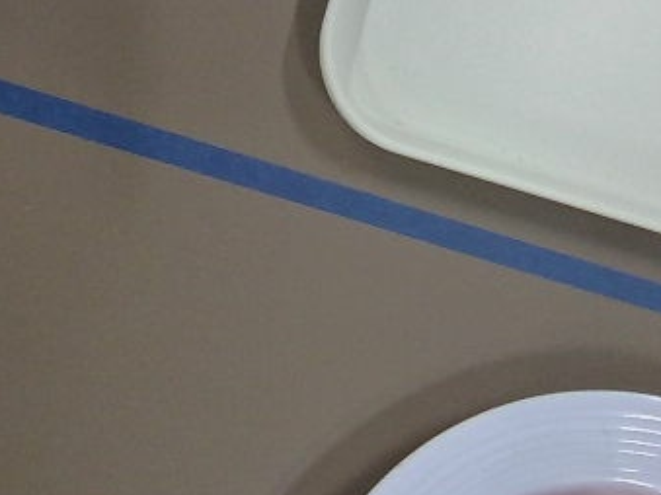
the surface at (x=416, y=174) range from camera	0.309 m
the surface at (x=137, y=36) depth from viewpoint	0.283 m
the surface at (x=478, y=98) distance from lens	0.311 m
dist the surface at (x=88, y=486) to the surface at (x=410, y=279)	0.125 m
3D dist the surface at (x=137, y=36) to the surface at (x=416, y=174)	0.103 m
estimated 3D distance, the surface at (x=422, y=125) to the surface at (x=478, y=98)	0.022 m
